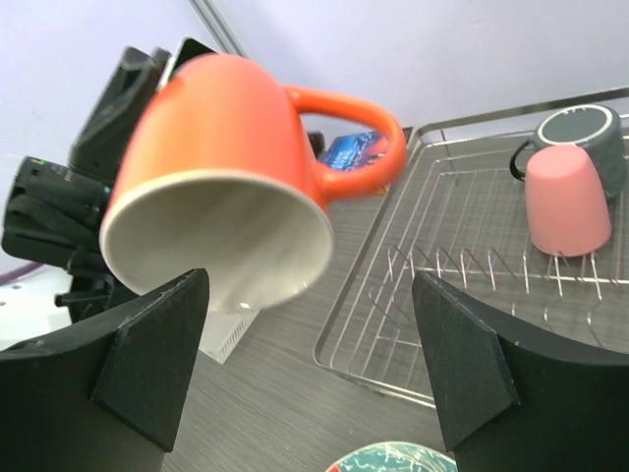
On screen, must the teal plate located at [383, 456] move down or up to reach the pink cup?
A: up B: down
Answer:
A
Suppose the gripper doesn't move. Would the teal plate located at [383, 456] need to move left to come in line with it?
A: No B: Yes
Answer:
B
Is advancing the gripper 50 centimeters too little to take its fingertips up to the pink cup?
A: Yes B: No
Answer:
B
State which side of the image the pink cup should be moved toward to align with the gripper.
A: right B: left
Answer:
B
